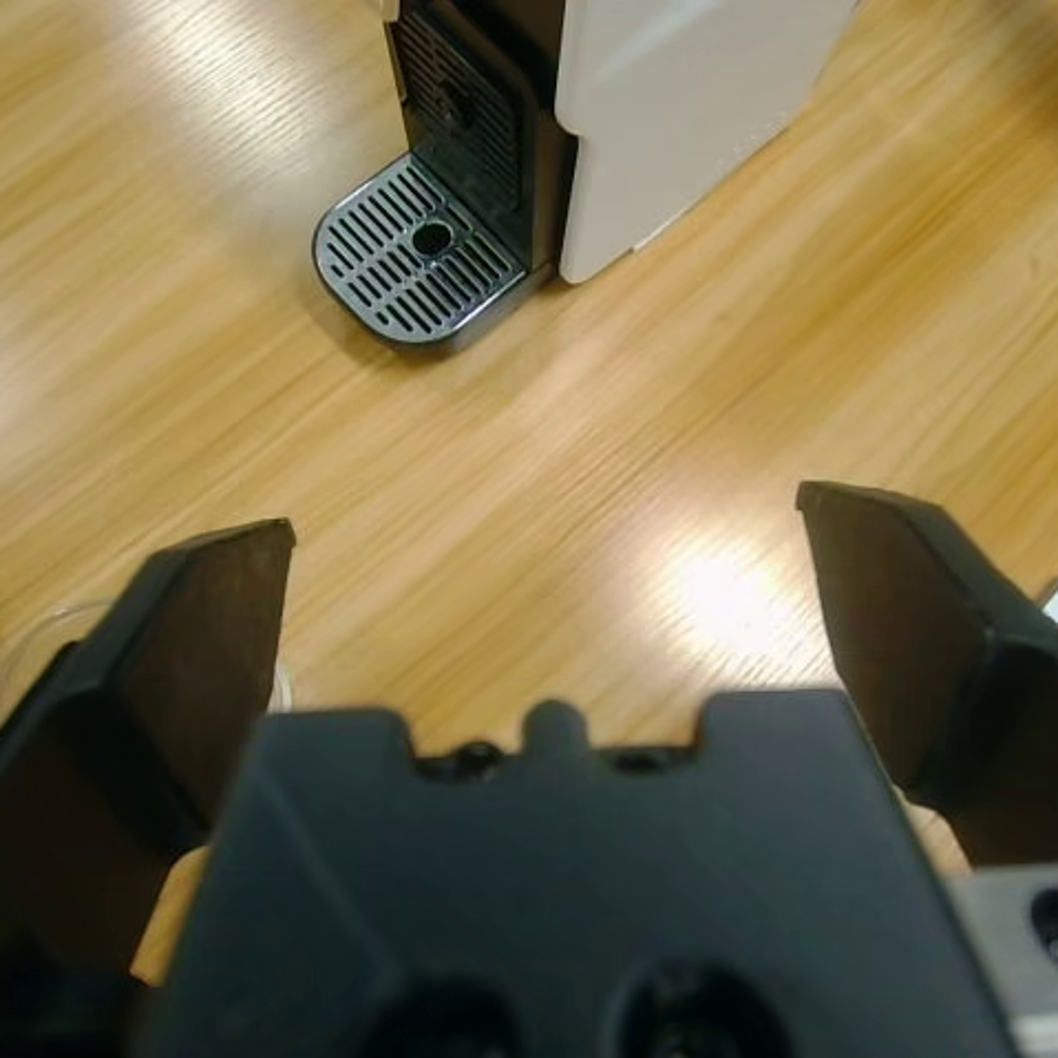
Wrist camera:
Looking at the white coffee machine and the drip tray, the one further back is the drip tray.
Measured point to point, the drip tray near (405, 257) and the white coffee machine near (573, 120) are 109 mm apart.
To fit around the drip tray, the fingers should spread 83 mm.
